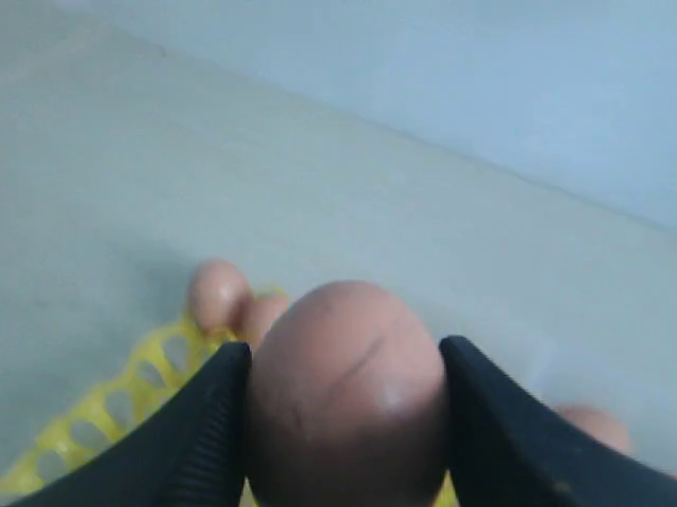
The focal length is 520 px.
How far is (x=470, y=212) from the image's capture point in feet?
1.568

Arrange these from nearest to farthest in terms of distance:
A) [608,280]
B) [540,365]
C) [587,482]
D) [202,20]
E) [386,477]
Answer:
[587,482], [386,477], [540,365], [608,280], [202,20]

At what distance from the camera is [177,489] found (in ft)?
0.226

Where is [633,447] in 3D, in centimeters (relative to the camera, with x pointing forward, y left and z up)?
(32.3, -18.2, -13.2)

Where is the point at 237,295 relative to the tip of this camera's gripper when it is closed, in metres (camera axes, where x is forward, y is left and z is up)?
(0.223, 0.067, -0.007)

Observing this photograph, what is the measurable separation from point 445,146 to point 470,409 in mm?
465

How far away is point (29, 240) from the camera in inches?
18.79

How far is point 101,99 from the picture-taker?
25.29 inches

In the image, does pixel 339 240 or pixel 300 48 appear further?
pixel 300 48

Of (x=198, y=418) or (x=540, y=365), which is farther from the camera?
(x=540, y=365)

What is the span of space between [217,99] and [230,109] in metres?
0.027

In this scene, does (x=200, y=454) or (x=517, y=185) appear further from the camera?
(x=517, y=185)

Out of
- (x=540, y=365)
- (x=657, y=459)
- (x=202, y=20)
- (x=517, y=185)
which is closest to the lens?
(x=657, y=459)

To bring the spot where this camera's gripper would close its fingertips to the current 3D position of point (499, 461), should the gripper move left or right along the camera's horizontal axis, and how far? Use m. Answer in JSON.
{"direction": "right", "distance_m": 0.023}

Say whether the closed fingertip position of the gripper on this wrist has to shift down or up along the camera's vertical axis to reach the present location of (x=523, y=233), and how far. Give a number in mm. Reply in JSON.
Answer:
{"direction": "up", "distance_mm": 33}

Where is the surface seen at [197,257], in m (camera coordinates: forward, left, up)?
(0.453, 0.121, -0.021)

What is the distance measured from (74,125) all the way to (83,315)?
11.31 inches

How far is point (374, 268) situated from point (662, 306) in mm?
220

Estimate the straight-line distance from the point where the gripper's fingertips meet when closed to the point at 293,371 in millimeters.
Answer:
26

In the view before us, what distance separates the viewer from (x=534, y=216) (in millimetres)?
473

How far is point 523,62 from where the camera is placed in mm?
434

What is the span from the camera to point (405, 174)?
519 mm

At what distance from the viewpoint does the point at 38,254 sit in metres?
0.464

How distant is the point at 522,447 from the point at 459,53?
440 mm

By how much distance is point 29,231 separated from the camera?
19.10 inches

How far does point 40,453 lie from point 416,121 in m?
0.421

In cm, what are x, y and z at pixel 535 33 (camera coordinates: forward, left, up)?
(41.3, -15.6, 15.7)
